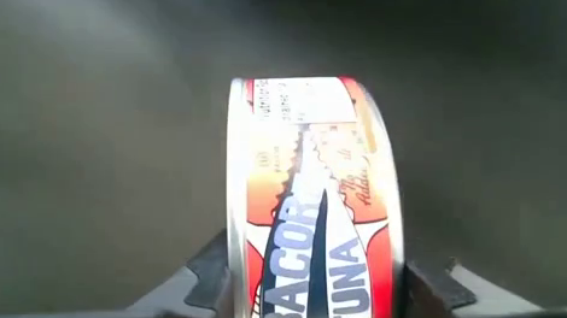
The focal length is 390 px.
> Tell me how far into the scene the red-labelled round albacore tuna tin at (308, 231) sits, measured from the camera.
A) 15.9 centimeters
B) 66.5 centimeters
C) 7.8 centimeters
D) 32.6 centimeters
C)
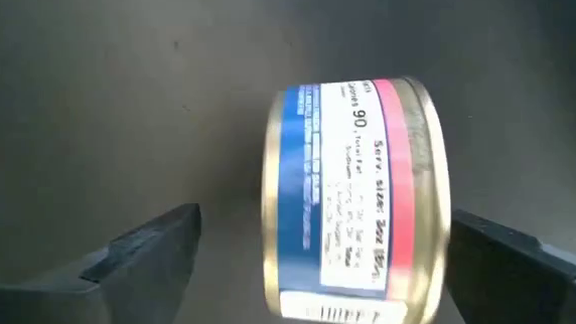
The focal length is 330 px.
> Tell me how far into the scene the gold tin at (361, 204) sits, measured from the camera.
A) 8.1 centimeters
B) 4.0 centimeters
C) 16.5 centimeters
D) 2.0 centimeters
A)
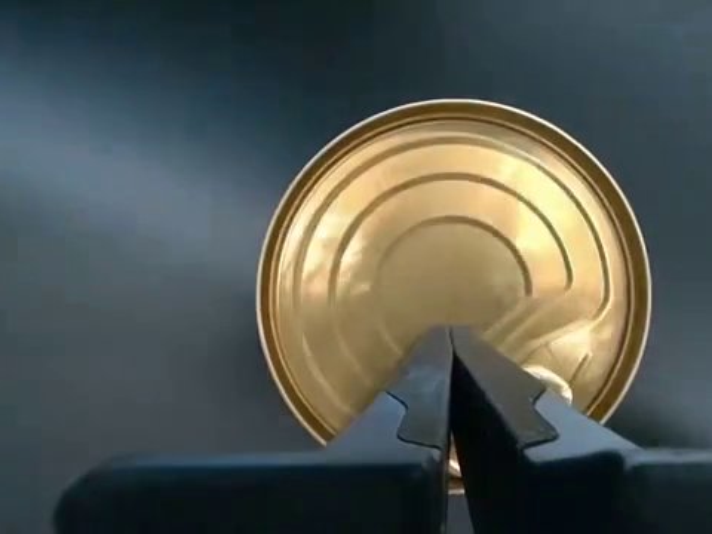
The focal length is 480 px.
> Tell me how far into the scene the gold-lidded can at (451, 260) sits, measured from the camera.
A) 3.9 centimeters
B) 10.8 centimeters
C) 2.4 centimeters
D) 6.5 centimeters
B)
